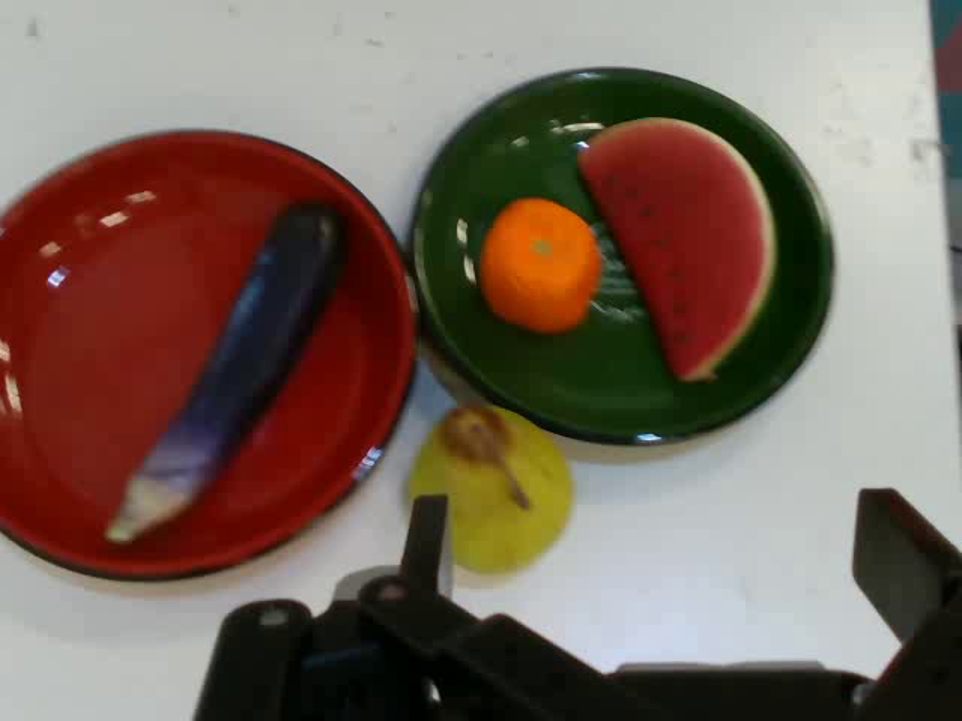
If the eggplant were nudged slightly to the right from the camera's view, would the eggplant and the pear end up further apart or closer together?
closer together
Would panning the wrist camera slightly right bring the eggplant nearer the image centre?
no
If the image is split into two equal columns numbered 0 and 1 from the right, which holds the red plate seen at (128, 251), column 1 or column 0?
column 1
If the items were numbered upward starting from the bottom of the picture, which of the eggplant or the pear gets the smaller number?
the pear
